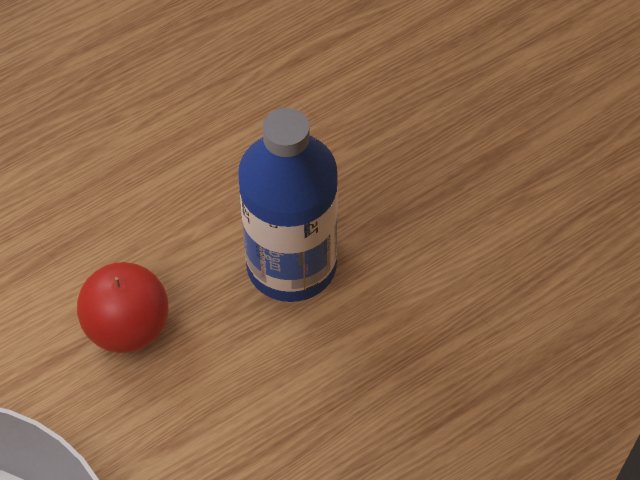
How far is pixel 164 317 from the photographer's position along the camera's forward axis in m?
1.121

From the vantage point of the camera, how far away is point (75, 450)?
1056 millimetres

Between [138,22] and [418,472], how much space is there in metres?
0.448

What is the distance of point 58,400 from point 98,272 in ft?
0.308

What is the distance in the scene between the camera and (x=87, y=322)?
110.9 centimetres

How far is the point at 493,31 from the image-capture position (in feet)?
4.259

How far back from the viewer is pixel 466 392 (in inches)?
44.35

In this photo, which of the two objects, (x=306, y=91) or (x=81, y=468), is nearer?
(x=81, y=468)

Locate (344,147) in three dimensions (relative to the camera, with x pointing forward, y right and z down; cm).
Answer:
(123.8, 1.9, -7.1)

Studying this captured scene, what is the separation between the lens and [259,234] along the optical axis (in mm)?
1101

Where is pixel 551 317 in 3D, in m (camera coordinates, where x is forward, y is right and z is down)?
(1.158, 0.166, 0.056)

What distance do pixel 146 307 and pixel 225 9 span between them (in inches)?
12.37

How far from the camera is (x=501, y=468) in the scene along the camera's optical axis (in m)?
1.096

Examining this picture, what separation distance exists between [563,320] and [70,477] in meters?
0.365

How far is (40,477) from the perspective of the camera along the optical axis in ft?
3.545

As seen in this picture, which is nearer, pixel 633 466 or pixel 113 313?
pixel 633 466

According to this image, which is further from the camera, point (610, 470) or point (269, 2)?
point (269, 2)
